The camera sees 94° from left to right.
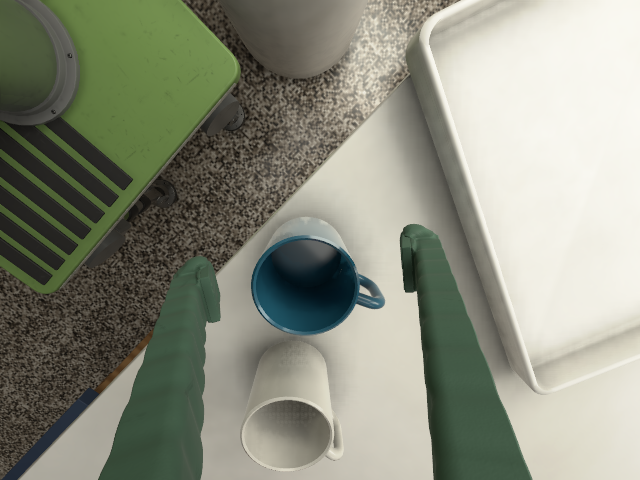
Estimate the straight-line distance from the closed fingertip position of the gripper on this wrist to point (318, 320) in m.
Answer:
0.067

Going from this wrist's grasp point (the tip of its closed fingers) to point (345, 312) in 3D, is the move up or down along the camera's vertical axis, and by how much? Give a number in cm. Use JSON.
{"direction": "down", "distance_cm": 4.3}

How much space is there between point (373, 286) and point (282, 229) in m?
0.109

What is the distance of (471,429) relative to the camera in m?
0.068

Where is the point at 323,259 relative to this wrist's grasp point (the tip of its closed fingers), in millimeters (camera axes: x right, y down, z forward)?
(13, 3, 102)

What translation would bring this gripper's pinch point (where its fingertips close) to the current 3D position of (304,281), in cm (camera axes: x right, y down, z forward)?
(-0.9, 2.8, 10.8)

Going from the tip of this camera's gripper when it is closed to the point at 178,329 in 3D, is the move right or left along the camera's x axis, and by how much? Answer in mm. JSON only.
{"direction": "left", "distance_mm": 55}

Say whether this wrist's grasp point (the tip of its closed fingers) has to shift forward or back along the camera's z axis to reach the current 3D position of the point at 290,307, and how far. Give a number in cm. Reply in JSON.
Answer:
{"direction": "forward", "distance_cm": 5.8}

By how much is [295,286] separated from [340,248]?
4.72 inches

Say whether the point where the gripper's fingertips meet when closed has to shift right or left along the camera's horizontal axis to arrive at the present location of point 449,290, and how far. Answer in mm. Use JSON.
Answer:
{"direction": "right", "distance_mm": 67}

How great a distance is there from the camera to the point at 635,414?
41.7 cm

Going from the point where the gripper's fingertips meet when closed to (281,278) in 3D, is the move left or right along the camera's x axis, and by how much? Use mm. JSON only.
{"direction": "left", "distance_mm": 35}

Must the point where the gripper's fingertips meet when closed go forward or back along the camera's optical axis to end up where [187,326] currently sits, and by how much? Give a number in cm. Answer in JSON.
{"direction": "back", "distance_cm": 9.5}

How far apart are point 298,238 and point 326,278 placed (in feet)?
0.388

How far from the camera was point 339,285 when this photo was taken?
0.304 meters

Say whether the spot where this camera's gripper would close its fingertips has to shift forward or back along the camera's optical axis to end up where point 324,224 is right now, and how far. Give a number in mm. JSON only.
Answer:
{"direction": "forward", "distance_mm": 69}

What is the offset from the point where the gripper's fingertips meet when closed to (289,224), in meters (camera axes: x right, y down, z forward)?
(-0.022, -0.035, 0.063)

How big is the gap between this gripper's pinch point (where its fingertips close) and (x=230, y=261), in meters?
0.140

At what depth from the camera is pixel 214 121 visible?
564 millimetres

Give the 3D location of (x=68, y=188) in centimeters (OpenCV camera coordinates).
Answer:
(-44.1, -9.0, 52.1)
